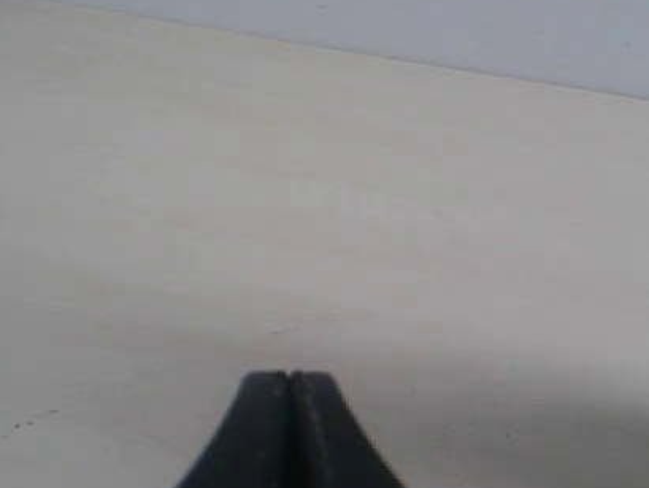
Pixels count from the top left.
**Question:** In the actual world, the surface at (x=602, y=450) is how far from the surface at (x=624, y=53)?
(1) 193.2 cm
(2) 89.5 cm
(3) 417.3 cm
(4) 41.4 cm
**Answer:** (4) 41.4 cm

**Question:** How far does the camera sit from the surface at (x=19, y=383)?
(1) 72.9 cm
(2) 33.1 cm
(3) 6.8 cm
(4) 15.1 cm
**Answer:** (2) 33.1 cm

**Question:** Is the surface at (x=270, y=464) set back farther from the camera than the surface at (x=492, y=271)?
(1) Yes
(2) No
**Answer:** (2) No

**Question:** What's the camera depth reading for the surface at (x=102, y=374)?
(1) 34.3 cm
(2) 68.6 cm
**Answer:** (1) 34.3 cm

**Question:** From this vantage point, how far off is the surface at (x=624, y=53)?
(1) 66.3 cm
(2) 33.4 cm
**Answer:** (1) 66.3 cm

